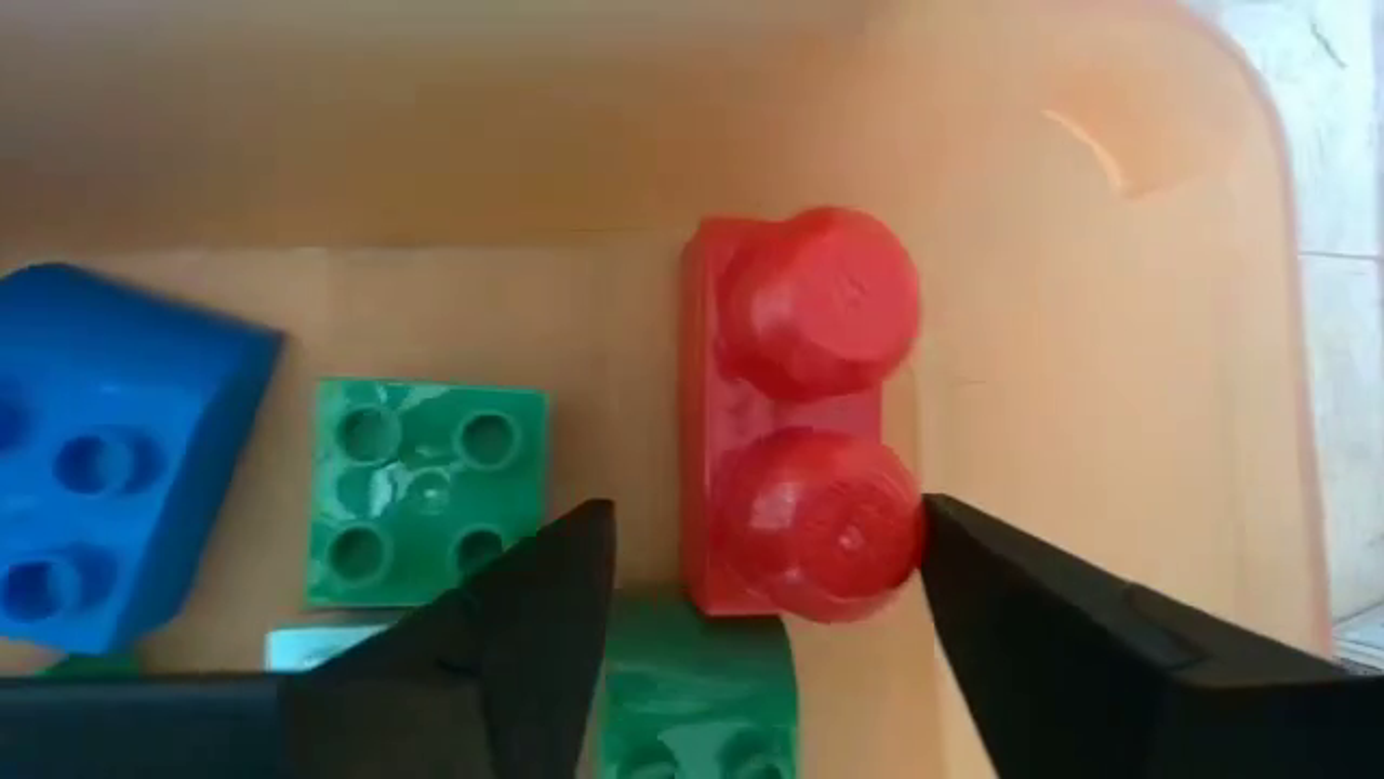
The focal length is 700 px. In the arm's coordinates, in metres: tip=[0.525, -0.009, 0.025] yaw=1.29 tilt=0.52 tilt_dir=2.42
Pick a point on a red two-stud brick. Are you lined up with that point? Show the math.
Red two-stud brick: at (799, 412)
Where the gripper would land: (762, 519)
Gap right in the picture ≈ 0.003 m
Gap up in the picture ≈ 0.016 m
Picture right, in the arm's axes = (cos(yaw), sin(yaw)) = (cos(1.29), sin(1.29)) = (0.277, 0.961)
Picture up, in the arm's axes = (-sin(yaw), cos(yaw)) = (-0.961, 0.277)
Move = gap right * picture right + gap up * picture up = 0.003 * (0.277, 0.961) + 0.016 * (-0.961, 0.277) = (-0.015, 0.007) m
Goal = tip + move = (0.525, -0.009) + (-0.015, 0.007) = (0.510, -0.002) m
Distance to move = sqrt((-0.015)^2 + 0.007^2) = 0.017 m
Lined up (within 0.02 m)? 0.017 < 0.02, so yes
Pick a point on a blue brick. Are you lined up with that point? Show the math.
Blue brick: at (109, 453)
Where the gripper would land: (762, 519)
Gap right in the picture ≈ -0.089 m
Gap up in the picture ≈ 0.010 m
Picture right, in the arm's axes = (cos(yaw), sin(yaw)) = (cos(1.29), sin(1.29)) = (0.277, 0.961)
Picture up, in the arm's axes = (-sin(yaw), cos(yaw)) = (-0.961, 0.277)
Move = gap right * picture right + gap up * picture up = -0.089 * (0.277, 0.961) + 0.010 * (-0.961, 0.277) = (-0.034, -0.083) m
Goal = tip + move = (0.525, -0.009) + (-0.034, -0.083) = (0.491, -0.092) m
Distance to move = sqrt((-0.034)^2 + (-0.083)^2) = 0.090 m
Lined up (within 0.02 m)? 0.090 >= 0.02, so no
